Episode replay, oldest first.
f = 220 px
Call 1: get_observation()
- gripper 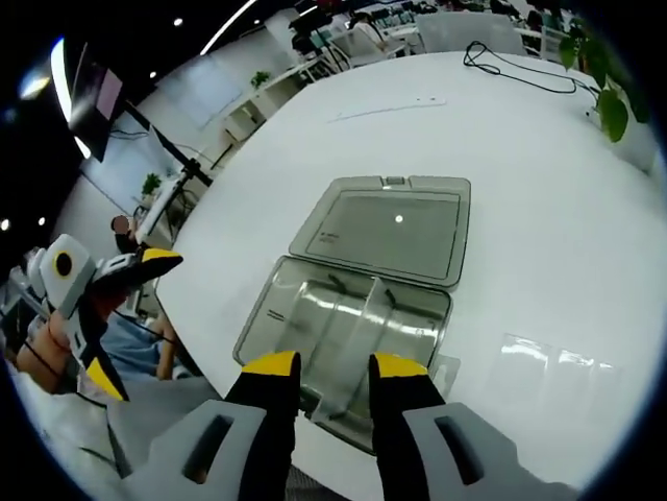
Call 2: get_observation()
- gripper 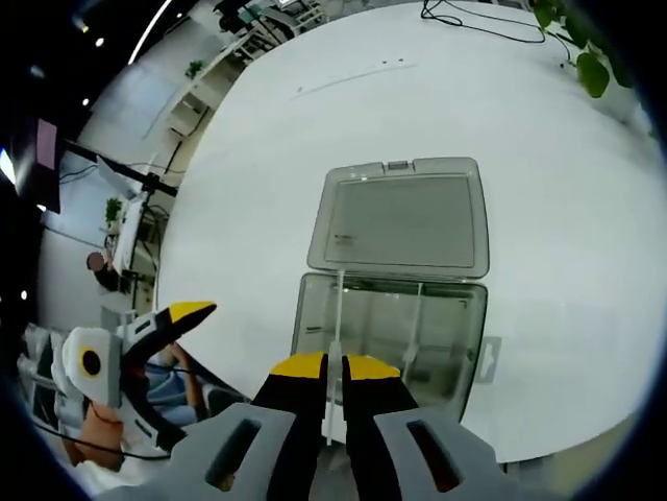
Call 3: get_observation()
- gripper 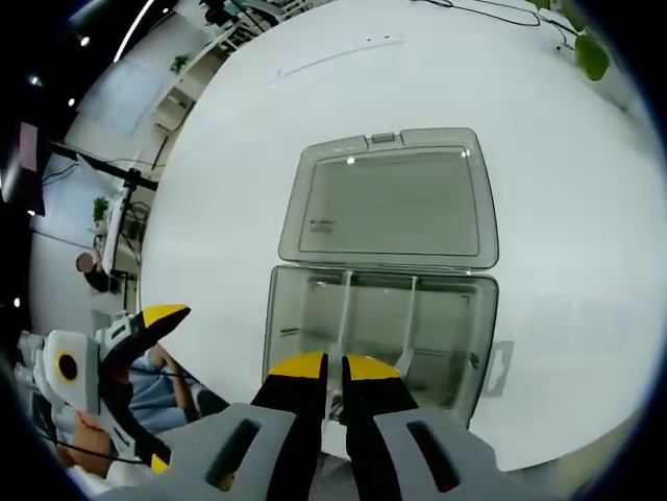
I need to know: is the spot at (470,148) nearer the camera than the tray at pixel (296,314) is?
Yep.
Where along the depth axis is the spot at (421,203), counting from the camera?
15.2 cm.
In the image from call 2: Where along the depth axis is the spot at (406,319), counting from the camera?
19.5 cm.
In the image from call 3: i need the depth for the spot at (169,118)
272.9 cm.
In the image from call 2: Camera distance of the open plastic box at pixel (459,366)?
15.9 cm.
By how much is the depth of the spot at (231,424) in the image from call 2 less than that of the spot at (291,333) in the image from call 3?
14.3 cm.
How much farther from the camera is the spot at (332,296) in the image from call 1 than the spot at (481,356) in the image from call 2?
9.8 cm.
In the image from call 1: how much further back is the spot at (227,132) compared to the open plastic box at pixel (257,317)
386.8 cm.
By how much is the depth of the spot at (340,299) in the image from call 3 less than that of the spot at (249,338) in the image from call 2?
9.1 cm.
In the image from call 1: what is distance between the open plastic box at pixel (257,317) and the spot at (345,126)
40.6 cm.
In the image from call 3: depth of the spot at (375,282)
17.9 cm.
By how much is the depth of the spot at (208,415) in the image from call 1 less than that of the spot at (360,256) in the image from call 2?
15.5 cm.
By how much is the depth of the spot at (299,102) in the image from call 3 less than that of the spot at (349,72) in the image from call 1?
47.8 cm.
